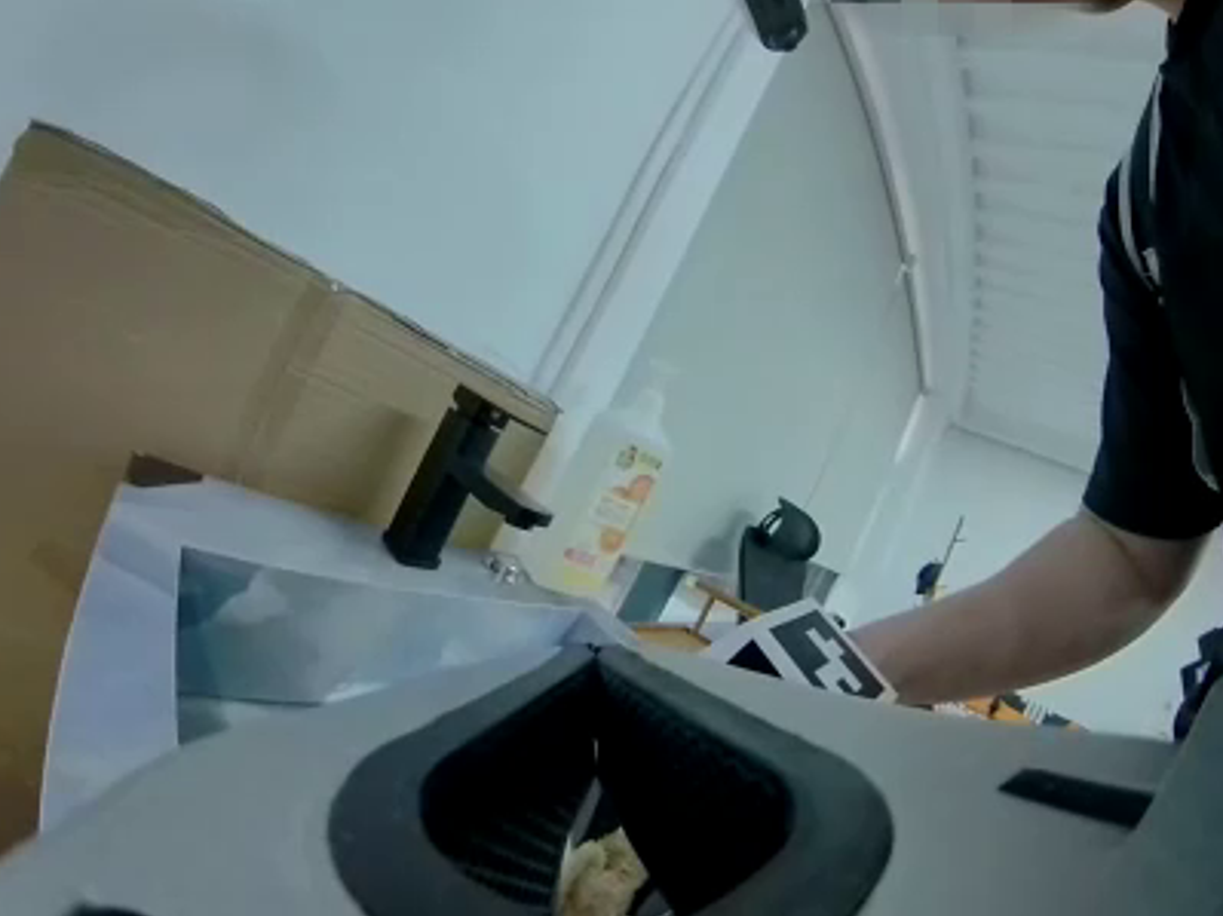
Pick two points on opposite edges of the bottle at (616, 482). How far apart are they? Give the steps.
Actual size ≈ 10.5 cm
Edges: (571, 457), (649, 500)
Size in pixels = sqrt((649 - 571)^2 + (500 - 457)^2) = 89 px
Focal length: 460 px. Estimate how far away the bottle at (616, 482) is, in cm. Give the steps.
Depth = focal length * actual size / size in pixels = 460 * 10.5 / 89 = 54.3 cm
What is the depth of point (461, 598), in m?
0.395
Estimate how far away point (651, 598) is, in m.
1.502
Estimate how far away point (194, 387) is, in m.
0.323
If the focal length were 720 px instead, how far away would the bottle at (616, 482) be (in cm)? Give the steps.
Depth = focal length * actual size / size in pixels = 720 * 10.5 / 89 = 84.9 cm
